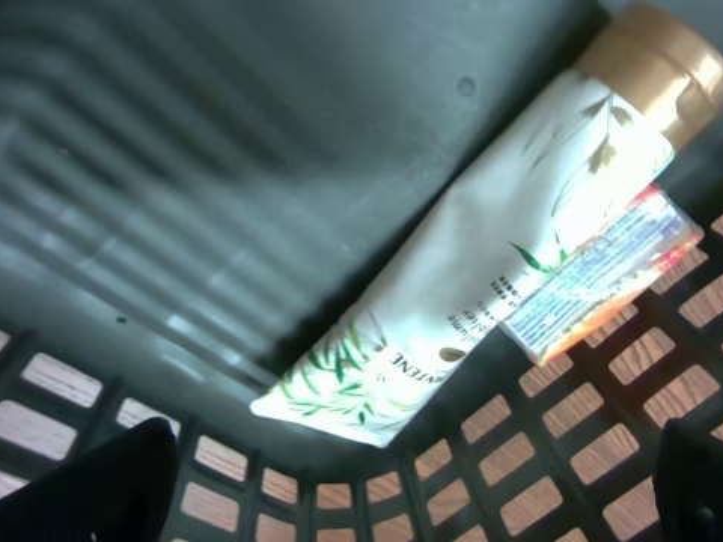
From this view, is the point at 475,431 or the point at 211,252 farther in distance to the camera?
the point at 475,431

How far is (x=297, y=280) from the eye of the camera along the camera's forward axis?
21.2 cm

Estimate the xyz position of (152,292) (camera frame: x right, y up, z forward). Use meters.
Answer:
(-0.084, -0.009, 0.207)

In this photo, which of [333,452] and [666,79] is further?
[333,452]

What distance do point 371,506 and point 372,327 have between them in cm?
10.5

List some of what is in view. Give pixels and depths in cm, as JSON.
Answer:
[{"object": "white tube", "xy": [496, 258], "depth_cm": 17.2}, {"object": "grey basket", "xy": [149, 151], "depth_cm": 18.2}, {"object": "flat orange packet", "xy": [624, 258], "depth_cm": 17.2}]

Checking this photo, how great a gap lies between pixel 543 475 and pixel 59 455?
18.1 centimetres

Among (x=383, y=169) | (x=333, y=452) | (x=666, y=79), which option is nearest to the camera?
(x=666, y=79)

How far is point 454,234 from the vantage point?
183mm

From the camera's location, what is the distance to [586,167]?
0.153 meters

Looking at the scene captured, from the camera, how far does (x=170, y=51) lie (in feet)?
0.549

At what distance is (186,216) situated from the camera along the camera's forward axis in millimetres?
194

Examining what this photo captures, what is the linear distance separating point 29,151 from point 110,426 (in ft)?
0.342

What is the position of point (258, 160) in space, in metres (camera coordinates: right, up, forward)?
(-0.038, 0.041, 0.187)

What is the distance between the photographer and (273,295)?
214mm

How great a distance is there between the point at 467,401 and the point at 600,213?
0.399 ft

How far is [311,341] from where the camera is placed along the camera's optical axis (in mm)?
227

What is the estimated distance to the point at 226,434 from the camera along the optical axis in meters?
0.234
